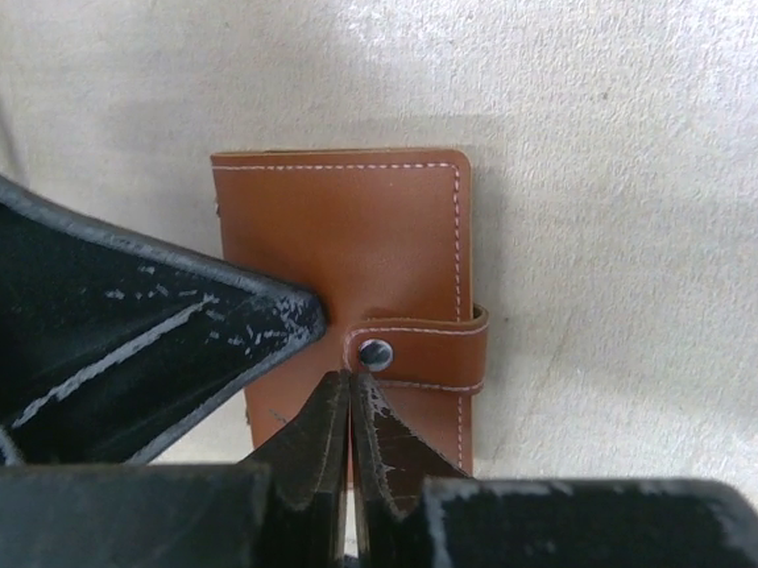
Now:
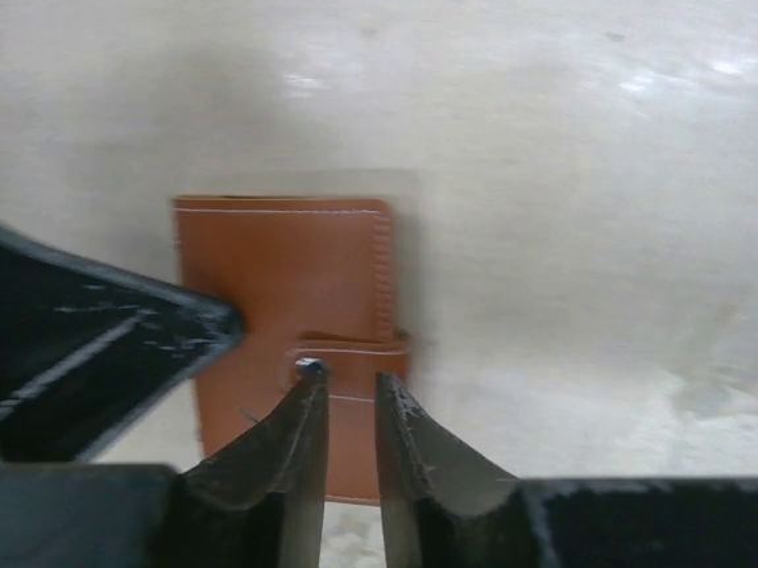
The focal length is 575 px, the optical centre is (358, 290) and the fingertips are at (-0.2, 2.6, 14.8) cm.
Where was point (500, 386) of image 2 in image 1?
[590, 371]
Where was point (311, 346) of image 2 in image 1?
[374, 325]
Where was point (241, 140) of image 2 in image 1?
[287, 85]
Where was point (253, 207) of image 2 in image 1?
[305, 163]
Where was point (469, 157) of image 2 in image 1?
[557, 93]
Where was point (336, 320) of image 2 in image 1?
[402, 295]
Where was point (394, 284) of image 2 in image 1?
[469, 250]
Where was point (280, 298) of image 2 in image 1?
[337, 269]
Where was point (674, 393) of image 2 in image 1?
out of view
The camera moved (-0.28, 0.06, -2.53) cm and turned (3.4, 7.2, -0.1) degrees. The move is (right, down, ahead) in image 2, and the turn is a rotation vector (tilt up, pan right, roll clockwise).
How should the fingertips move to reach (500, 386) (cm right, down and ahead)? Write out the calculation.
In image 1: (590, 371)
Lens distortion: small
Corrected for the turn = (590, 371) rotated by (-3.4, -7.2, 0.1) degrees = (511, 402)
Shift in y = 402 - 386 = 16 px
Pixels from centre = 402 - 290 = 112 px
Depth = (focal length * move down - pixels from centre * move ahead) / shift = (575 * 0.06 - 112 * (-2.53)) / 16 = (34.5 - (-283.36)) / 16 = 317.86 / 16 = 19.9 cm
Right of the camera = (x - centre x) * depth / focal length = (500 - 358) * 19.9 / 575 = 4.9 cm
Down from the camera = (y - centre y) * depth / focal length = (386 - 290) * 19.9 / 575 = 3.3 cm
Offset = (right, down, depth) - fingertips = (4.9, 3.3, 19.9) - (-0.2, 2.6, 14.8) = (5.1, 0.7, 5.1) cm
Is that point where the fingertips would close? no
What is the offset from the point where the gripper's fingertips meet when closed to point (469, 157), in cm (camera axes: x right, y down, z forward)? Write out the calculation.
In image 1: (557, 93)
Lens distortion: small
Corrected for the turn = (557, 93) rotated by (-3.4, -7.2, 0.1) degrees = (477, 137)
Shift in y = 137 - 157 = -20 px
Pixels from centre = 137 - 290 = -153 px
Depth = (focal length * move down - pixels from centre * move ahead) / shift = (575 * 0.06 - (-153) * (-2.53)) / (-20) = (34.5 - 387.09) / (-20) = -352.59 / (-20) = 17.6 cm
Right of the camera = (x - centre x) * depth / focal length = (469 - 358) * 17.6 / 575 = 3.4 cm
Down from the camera = (y - centre y) * depth / focal length = (157 - 290) * 17.6 / 575 = -4.1 cm
Offset = (right, down, depth) - fingertips = (3.4, -4.1, 17.6) - (-0.2, 2.6, 14.8) = (3.6, -6.7, 2.8) cm
Is that point where the fingertips would close? no
